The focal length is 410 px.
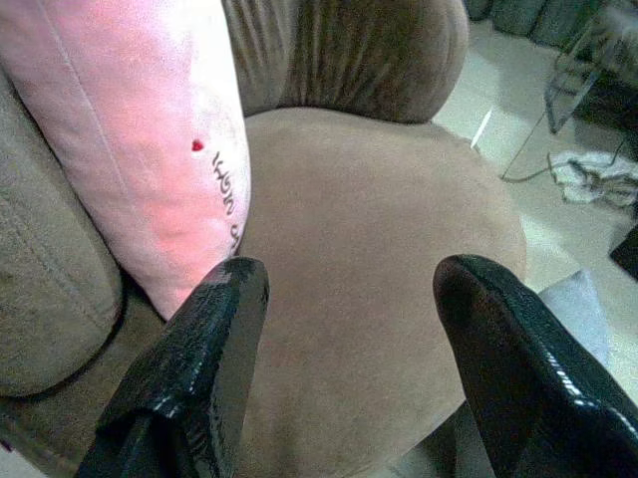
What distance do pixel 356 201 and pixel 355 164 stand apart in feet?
0.322

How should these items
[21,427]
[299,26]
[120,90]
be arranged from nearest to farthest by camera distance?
1. [120,90]
2. [21,427]
3. [299,26]

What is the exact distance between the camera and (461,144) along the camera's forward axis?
2.548 ft

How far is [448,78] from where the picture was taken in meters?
0.762

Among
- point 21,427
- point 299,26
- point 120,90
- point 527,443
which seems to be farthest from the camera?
point 299,26

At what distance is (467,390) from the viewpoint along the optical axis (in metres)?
0.091

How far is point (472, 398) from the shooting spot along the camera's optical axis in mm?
88

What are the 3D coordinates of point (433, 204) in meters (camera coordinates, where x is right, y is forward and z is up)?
(0.169, 0.611, 0.051)

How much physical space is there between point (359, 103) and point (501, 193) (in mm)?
311

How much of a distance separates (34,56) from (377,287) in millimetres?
377

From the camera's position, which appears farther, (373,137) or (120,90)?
(373,137)

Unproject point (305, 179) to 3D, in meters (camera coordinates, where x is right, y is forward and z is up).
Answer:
(-0.022, 0.600, 0.087)

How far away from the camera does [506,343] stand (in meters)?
0.071

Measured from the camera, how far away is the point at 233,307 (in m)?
0.073

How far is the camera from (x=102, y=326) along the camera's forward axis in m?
0.350

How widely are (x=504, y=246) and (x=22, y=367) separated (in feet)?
1.956

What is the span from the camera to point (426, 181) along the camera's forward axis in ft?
2.137

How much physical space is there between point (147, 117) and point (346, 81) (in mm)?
559

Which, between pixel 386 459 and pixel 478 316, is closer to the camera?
pixel 478 316

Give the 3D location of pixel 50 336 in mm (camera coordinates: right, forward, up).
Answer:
(-192, 288, -69)

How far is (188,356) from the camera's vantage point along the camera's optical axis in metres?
0.063

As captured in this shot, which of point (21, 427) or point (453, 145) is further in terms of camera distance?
point (453, 145)

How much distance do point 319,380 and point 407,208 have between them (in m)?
0.292
